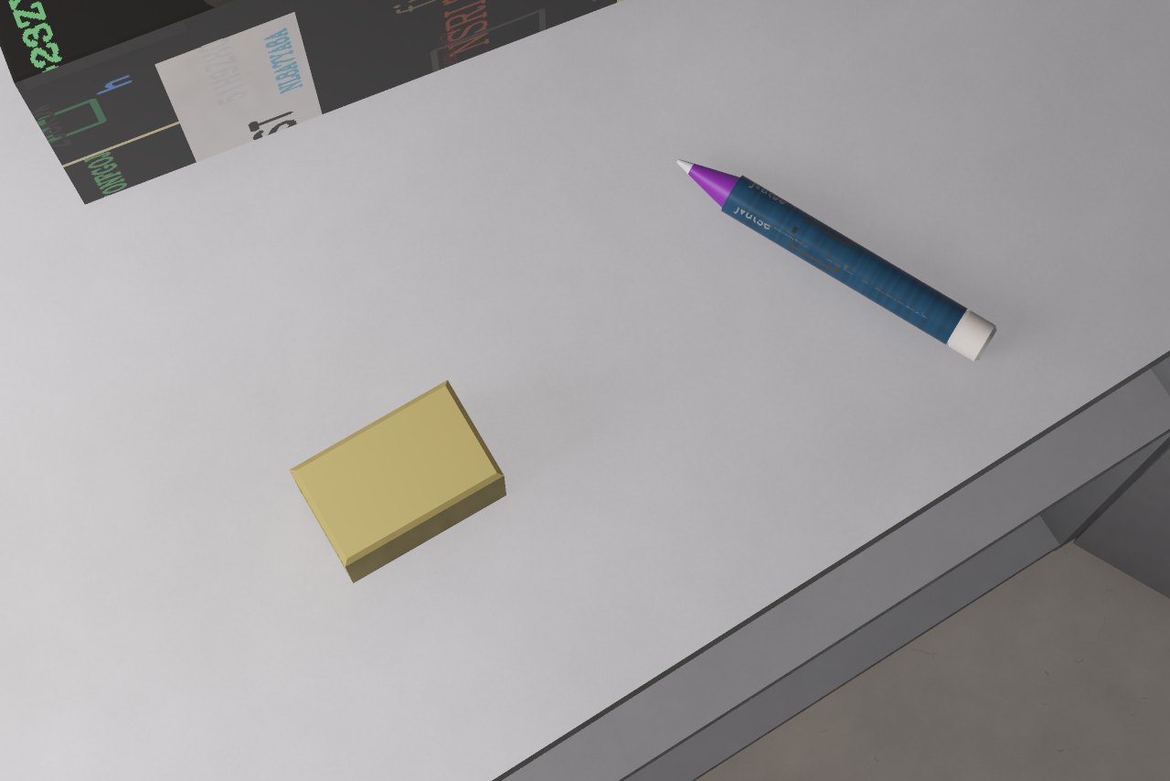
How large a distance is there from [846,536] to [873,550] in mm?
274

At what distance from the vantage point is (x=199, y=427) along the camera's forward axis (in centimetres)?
74.5

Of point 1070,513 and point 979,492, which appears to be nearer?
point 979,492

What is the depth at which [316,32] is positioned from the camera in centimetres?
70.5

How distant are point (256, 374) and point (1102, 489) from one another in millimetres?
515

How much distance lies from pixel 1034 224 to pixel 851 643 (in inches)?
21.19

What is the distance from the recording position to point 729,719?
1.267 metres

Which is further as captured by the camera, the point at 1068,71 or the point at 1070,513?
the point at 1070,513

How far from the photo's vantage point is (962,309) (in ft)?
2.438

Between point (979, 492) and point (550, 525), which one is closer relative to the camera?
point (550, 525)

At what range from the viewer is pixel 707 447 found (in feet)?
2.444

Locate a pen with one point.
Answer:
[845,261]

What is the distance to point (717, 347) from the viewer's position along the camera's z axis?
0.751 metres

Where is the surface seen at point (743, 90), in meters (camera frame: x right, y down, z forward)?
(0.042, -0.079, 0.766)

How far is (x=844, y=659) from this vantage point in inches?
50.10

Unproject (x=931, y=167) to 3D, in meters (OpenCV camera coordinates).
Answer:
(0.090, -0.058, 0.761)

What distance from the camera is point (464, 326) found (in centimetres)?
75.1

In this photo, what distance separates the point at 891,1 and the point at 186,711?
0.260 meters
